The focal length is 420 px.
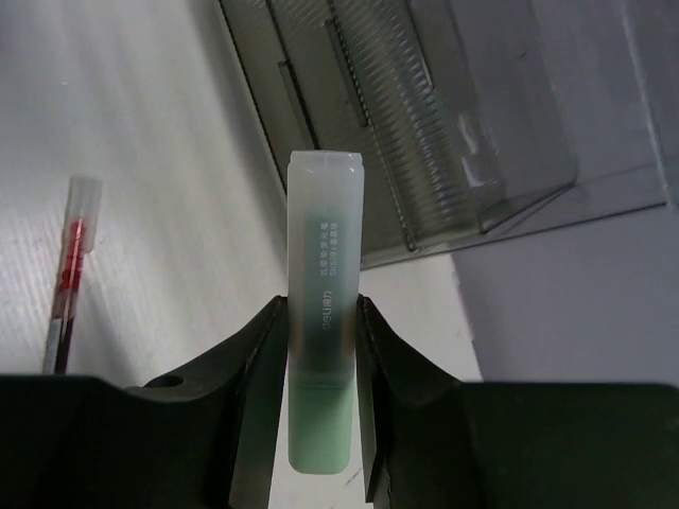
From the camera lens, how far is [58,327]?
21.9 cm

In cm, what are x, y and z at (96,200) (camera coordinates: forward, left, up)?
(24.6, 14.5, 3.6)

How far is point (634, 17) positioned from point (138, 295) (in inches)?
15.44

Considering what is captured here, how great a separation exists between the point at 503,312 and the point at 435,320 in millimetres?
93

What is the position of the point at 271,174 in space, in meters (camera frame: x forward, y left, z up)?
(0.340, 0.056, 0.071)

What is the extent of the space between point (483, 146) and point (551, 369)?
26.7 centimetres

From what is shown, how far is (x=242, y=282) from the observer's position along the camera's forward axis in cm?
30.4

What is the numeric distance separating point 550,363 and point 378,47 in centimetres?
39.4

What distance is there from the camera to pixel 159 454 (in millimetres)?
47

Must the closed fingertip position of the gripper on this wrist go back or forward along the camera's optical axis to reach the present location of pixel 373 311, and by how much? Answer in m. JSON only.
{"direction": "back", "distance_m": 0.022}

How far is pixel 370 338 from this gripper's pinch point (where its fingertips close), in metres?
0.048

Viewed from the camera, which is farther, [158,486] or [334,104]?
[334,104]

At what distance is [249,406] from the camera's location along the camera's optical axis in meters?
0.078

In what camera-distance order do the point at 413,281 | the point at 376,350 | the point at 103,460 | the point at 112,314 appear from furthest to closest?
the point at 413,281 > the point at 112,314 > the point at 376,350 > the point at 103,460

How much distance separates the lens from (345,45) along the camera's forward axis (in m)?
0.254

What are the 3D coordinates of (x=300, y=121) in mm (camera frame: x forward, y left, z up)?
(295, 28, 99)

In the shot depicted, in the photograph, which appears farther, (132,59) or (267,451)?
(132,59)

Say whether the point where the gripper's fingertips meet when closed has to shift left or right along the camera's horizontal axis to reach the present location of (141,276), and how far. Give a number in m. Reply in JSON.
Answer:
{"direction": "left", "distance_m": 0.116}

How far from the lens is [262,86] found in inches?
12.49

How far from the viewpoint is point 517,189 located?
0.371m

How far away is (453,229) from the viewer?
0.238 m

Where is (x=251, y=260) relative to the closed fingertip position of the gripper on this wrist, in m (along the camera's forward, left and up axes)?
(0.163, 0.060, 0.017)

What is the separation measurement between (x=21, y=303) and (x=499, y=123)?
0.377 m

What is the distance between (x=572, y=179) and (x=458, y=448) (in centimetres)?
36.8

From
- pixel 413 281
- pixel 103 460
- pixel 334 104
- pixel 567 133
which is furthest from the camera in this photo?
pixel 413 281

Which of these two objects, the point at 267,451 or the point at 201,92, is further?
the point at 201,92

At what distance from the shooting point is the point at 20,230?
218 millimetres
